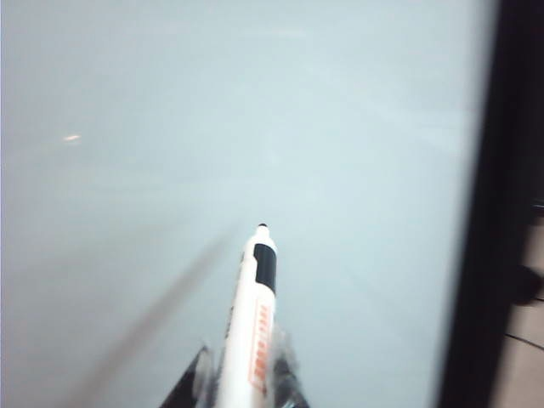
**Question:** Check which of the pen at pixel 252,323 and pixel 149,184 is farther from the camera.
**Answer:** pixel 149,184

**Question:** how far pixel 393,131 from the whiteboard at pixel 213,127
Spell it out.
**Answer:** ninety-eight millimetres

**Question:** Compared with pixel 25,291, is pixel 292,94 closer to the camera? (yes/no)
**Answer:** yes

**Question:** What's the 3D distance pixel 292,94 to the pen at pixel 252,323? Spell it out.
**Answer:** one hundred thirty-four millimetres

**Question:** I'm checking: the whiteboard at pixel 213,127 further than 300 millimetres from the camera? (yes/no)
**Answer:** no

